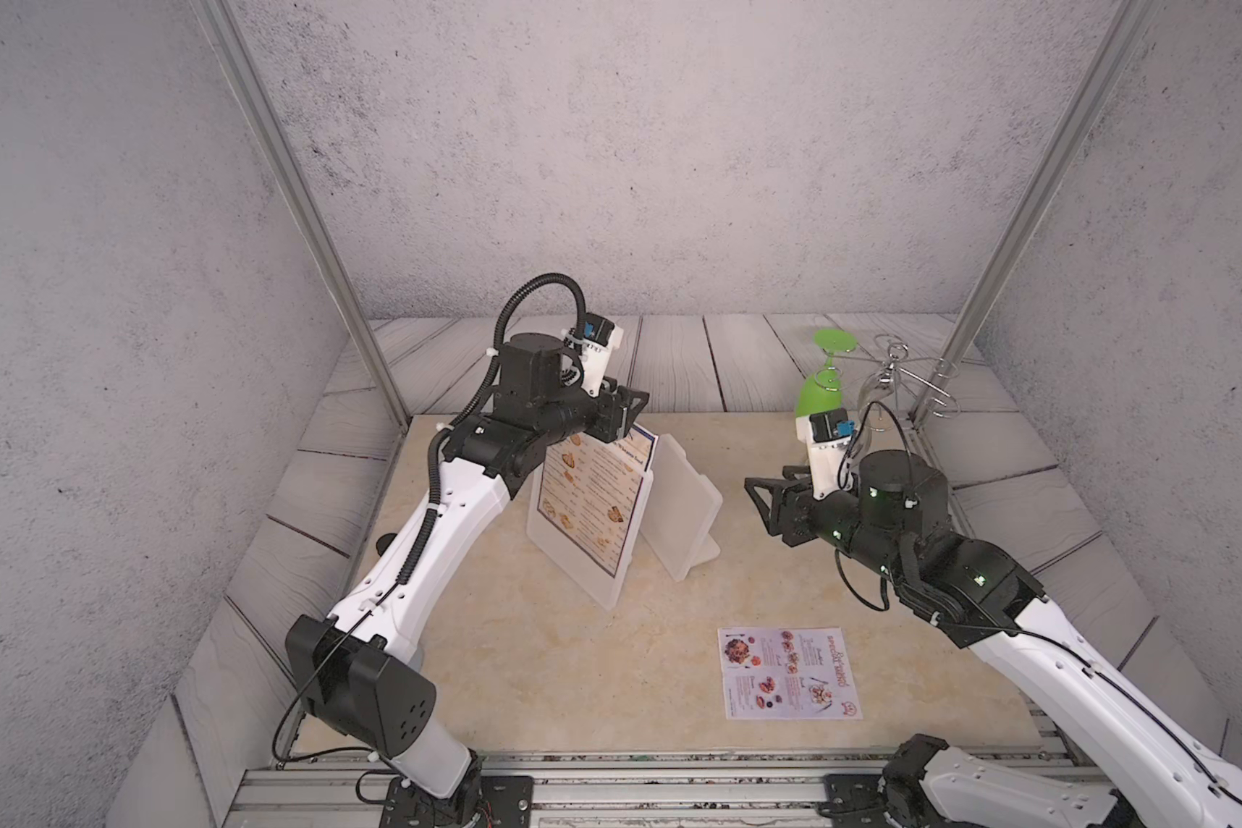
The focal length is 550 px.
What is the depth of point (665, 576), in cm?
98.1
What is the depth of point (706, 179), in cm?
89.1
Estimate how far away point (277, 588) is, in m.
0.838
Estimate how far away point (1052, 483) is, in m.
0.884
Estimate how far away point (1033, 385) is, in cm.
92.7
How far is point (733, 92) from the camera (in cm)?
79.8
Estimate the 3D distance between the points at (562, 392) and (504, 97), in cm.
49.0
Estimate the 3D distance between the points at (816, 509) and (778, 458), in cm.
60.1
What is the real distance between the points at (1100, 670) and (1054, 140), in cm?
81.5
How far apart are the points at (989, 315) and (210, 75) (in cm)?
129.4
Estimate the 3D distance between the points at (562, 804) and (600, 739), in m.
0.096
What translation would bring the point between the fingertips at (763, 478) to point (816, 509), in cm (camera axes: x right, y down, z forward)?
3.2, 2.9, -10.0
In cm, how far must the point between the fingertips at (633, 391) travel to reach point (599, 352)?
11.1
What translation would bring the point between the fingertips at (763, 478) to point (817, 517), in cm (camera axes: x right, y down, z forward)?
3.2, 3.7, -10.0
